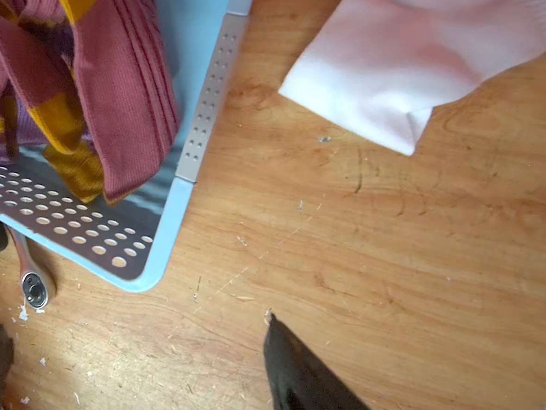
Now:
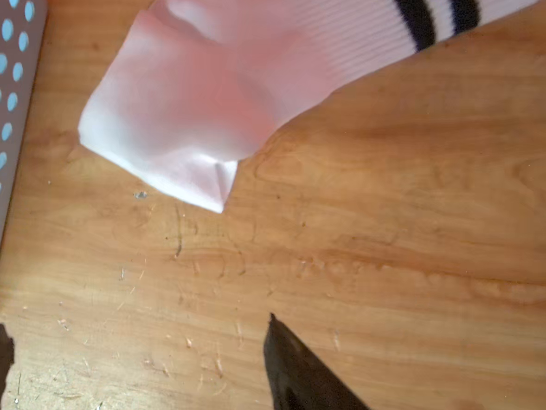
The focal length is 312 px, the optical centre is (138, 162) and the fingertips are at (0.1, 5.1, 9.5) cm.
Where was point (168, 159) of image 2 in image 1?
[370, 105]
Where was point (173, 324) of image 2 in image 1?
[346, 251]
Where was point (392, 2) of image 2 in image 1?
out of view
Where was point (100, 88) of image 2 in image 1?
[312, 45]
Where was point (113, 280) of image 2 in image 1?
[291, 209]
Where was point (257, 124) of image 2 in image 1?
[463, 77]
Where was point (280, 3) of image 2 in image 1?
out of view
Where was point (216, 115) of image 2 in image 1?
[426, 67]
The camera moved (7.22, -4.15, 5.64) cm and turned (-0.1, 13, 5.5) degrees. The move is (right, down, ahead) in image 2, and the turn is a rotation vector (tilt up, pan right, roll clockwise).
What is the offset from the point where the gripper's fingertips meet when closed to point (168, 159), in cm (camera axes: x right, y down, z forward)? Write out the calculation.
Same point in image 1: (370, 105)
Lens distortion: small
Corrected for the turn = (370, 105) rotated by (0.1, -13, -5.5) degrees = (269, 95)
Shift in x = 269 − 168 = 101 px
Pixels from centre = 269 − 138 = 131 px
Depth = (focal length × move right − pixels from centre × move ahead) ÷ shift = (312 × 7.22 − 131 × 5.64) ÷ 101 = (2252.64 − 738.84) ÷ 101 = 1513.8 ÷ 101 = 15.0 cm
Right of the camera = (x − centre x) × depth ÷ focal length = (168 − 138) × 15.0 ÷ 312 = 1.4 cm
Down from the camera = (y − centre y) × depth ÷ focal length = (159 − 162) × 15.0 ÷ 312 = -0.1 cm
Offset = (right, down, depth) − fingertips = (1.4, -0.1, 15.0) − (0.1, 5.1, 9.5) = (1.3, -5.2, 5.5) cm
If I closed now, would that point be between the fingertips? no
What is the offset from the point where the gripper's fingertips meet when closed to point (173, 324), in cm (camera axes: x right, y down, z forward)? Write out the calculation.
Same point in image 1: (346, 251)
Lens distortion: small
Corrected for the turn = (346, 251) rotated by (0.1, -13, -5.5) degrees = (262, 226)
Shift in y = 226 − 324 = -98 px
Pixels from centre = 226 − 162 = 64 px
Depth = (focal length × move down − pixels from centre × move ahead) ÷ shift = (312 × (-4.15) − 64 × 5.64) ÷ (-98) = (-1294.8 − 360.96) ÷ (-98) = -1655.76 ÷ (-98) = 16.9 cm
Right of the camera ≈ 1.9 cm
Down from the camera ≈ 8.1 cm
Offset = (right, down, depth) − fingertips = (1.9, 8.1, 16.9) − (0.1, 5.1, 9.5) = (1.8, 3.0, 7.4) cm
If I closed now, would that point be between the fingertips? no
